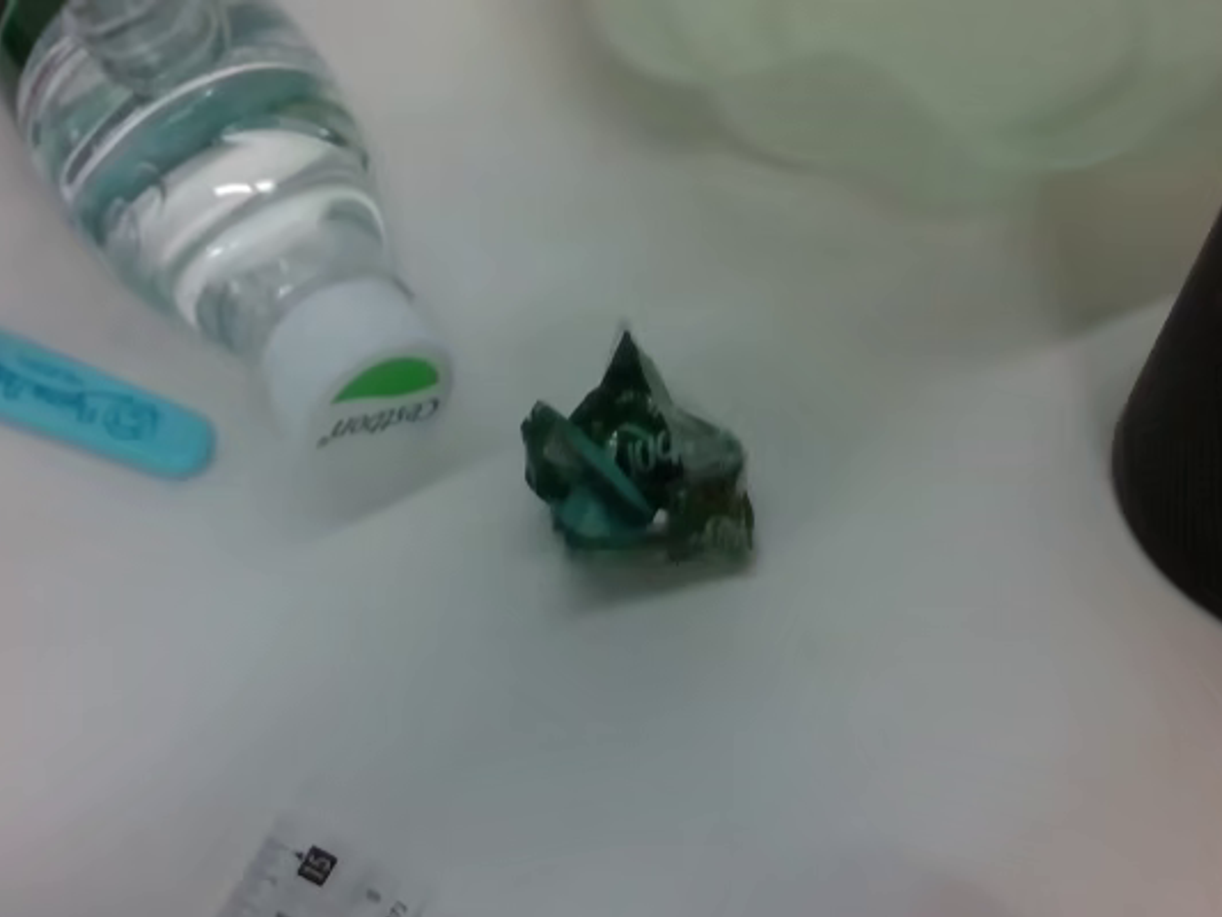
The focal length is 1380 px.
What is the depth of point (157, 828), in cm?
24.1
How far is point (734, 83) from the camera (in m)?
0.325
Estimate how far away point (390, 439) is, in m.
0.257
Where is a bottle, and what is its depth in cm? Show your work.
Location: (193, 138)
Endpoints: (108, 262), (356, 127)
Span in pixels = √((356 - 108)² + (262 - 127)²) = 282 px
Physical span ≈ 5.4 cm
Distance = focal length × physical span / span in pixels = 1380 × 5.4 / 282 = 26.4 cm
